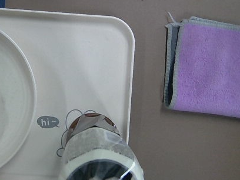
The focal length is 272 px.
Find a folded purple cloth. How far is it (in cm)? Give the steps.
Pixel: (219, 68)
Edges: (215, 114), (218, 21)
Size in the image = √((218 − 215)² + (114 − 21)²) = 93 px
True size ≈ 11.9 cm
Distance = focal length × true size / size in the image = 272 × 11.9 / 93 = 34.8 cm
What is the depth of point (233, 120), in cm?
35.8
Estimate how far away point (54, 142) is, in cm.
35.4
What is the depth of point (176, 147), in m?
0.36
